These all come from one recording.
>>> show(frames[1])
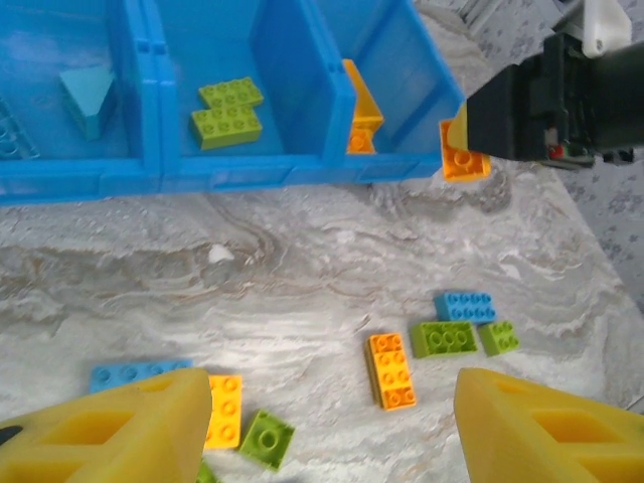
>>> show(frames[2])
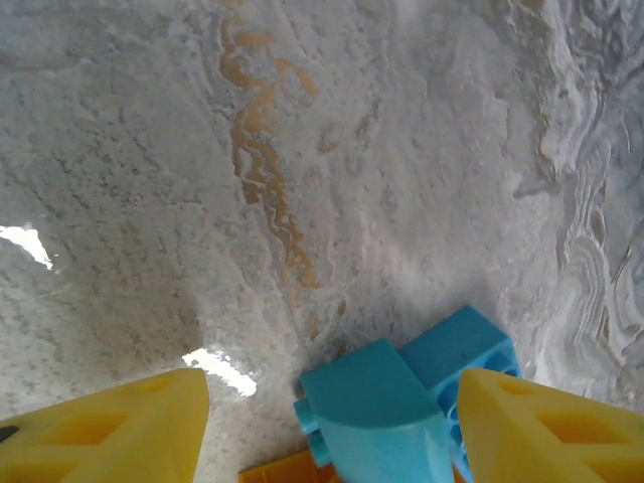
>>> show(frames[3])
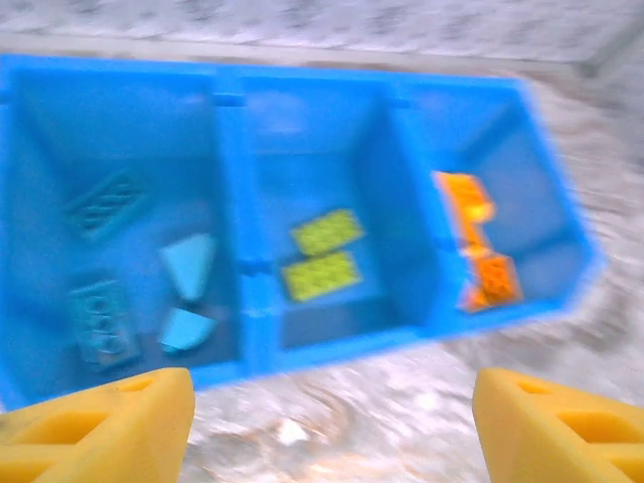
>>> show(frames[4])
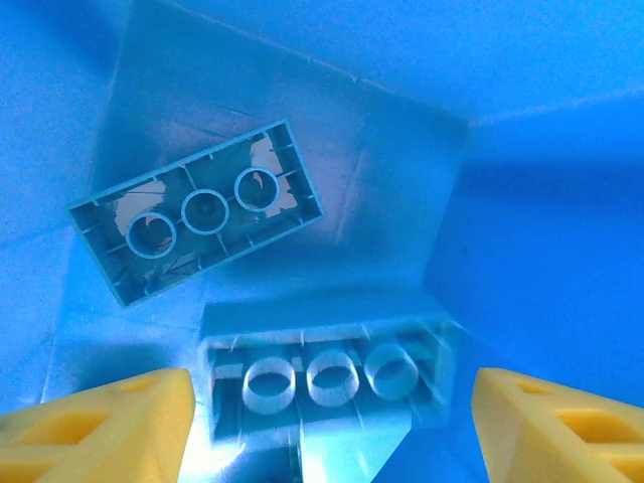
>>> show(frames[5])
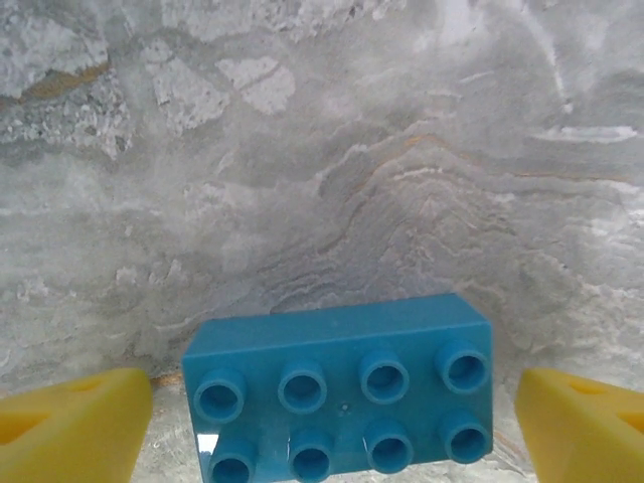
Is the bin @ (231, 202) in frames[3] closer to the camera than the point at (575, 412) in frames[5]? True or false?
false
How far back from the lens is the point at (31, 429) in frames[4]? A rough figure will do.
about 64 millimetres
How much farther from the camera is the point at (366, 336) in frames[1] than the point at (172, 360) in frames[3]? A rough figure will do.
55 millimetres
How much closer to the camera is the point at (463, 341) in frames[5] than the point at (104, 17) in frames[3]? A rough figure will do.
341 millimetres
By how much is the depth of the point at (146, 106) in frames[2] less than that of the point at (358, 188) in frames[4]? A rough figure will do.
65 millimetres
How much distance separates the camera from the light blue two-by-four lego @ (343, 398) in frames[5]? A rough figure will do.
about 81 millimetres
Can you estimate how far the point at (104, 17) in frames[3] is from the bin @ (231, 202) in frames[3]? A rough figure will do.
about 313 millimetres
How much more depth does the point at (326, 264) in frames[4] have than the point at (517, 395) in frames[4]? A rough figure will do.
about 72 millimetres
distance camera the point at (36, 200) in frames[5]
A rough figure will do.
about 89 millimetres
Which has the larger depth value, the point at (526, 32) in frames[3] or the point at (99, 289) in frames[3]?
the point at (526, 32) in frames[3]
